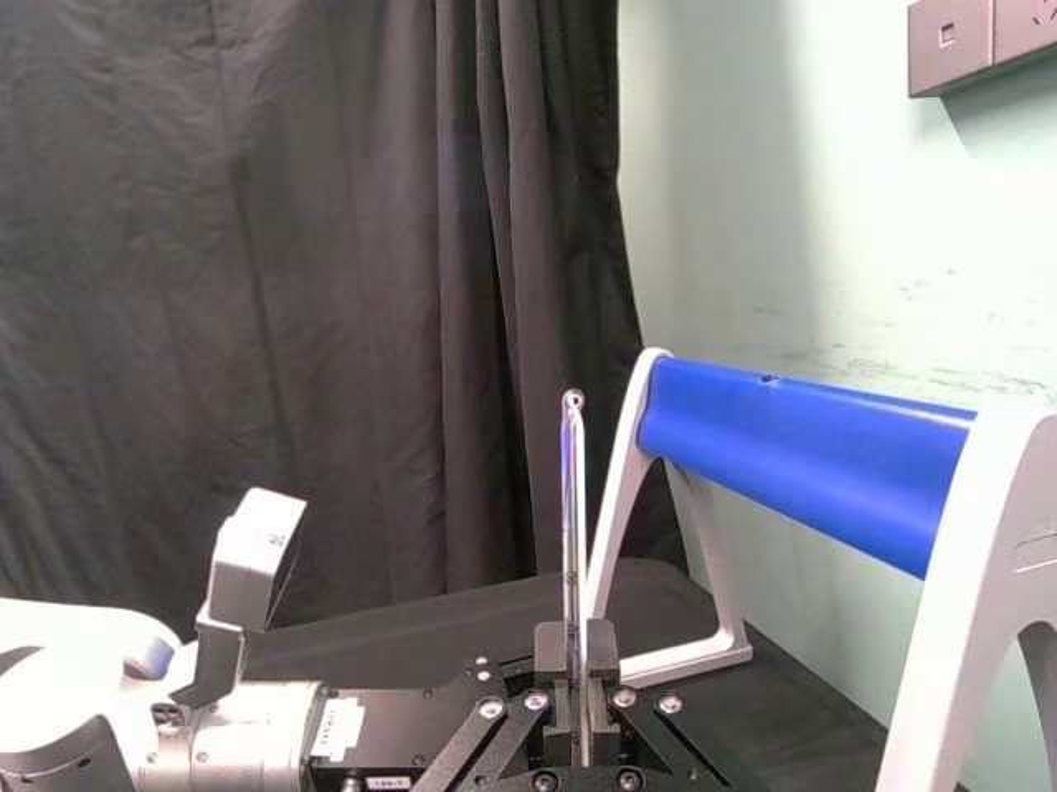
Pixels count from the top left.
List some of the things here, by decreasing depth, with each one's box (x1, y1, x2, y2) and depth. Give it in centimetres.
1. black curtain: [0, 0, 641, 634]; 112.2 cm
2. blue and white stool: [583, 350, 1057, 792]; 23.7 cm

